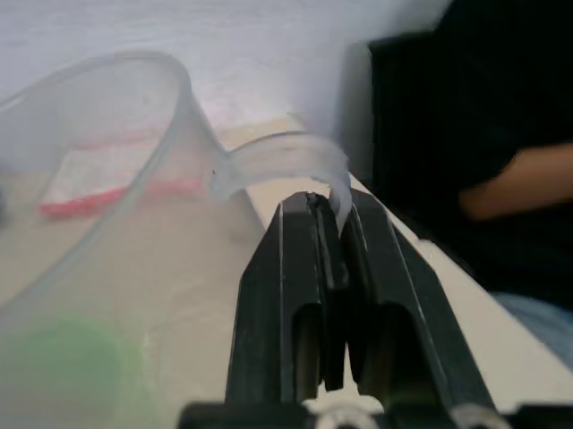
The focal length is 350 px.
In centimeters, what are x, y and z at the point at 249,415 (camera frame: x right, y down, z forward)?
(-0.6, 3.2, 5.4)

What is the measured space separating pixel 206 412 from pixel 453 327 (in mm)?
43

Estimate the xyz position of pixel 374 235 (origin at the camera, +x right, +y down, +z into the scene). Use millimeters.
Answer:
(17, 4, 66)

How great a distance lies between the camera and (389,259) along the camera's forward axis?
6.3cm

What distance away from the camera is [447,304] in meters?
0.061

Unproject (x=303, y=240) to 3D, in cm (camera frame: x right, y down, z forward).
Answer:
(0.3, 0.5, 6.6)

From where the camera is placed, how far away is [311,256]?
0.207 ft

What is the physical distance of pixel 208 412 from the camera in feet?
0.179

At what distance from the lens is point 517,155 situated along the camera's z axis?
1.634ft

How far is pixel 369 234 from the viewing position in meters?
0.066

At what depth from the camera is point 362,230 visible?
0.067 metres

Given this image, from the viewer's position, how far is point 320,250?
6.5 centimetres

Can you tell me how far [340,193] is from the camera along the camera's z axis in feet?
0.239
